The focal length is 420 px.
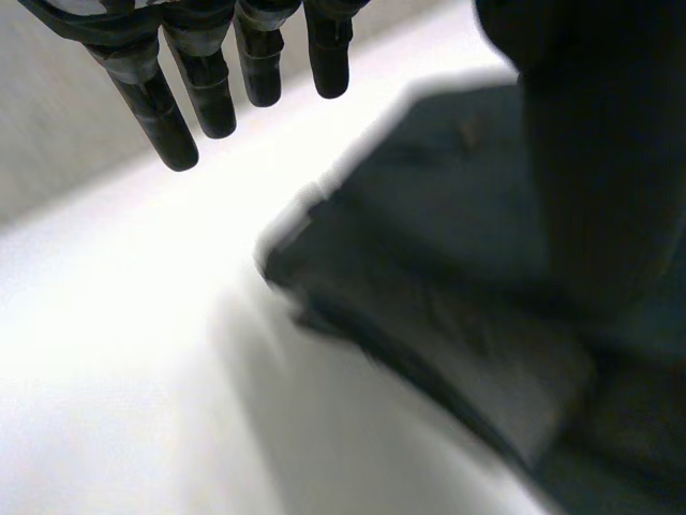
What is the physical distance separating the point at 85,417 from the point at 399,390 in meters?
0.231

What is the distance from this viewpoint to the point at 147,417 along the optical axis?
0.299 m

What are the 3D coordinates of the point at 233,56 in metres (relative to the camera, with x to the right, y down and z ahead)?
(-0.162, -0.300, 0.613)

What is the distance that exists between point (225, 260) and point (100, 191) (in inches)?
11.97

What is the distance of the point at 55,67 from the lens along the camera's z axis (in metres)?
0.522

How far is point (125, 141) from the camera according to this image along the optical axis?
1.954ft

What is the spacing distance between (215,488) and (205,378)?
3.22 inches

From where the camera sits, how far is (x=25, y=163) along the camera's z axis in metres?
0.551

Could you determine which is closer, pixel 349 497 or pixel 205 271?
pixel 349 497

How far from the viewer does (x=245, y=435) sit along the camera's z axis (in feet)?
0.920

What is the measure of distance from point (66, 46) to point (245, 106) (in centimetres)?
23.6

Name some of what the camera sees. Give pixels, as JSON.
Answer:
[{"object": "dark blue shorts", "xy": [429, 247]}]

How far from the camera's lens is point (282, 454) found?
0.269 meters

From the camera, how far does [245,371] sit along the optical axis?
12.39 inches

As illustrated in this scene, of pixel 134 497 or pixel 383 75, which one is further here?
pixel 383 75

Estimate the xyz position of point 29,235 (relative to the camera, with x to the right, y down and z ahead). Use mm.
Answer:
(-406, -33, 539)

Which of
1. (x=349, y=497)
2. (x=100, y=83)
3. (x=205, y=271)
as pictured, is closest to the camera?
(x=349, y=497)

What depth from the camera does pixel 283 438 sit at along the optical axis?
0.905 ft
